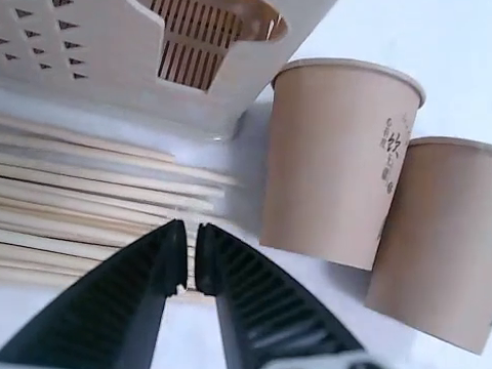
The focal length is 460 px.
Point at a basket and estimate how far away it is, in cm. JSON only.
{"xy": [133, 48], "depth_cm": 17.6}
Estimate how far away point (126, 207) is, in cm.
24.1
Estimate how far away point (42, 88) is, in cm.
24.3
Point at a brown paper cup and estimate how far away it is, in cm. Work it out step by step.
Location: (343, 113)
Edge pixels: (308, 254), (356, 61)
Apparent size = √((356 - 308)² + (254 - 61)²) = 199 px
True size ≈ 8.4 cm
Distance from the camera = focal length · true size / apparent size = 460 · 8.4 / 199 = 19.4 cm
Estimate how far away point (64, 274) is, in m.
0.229
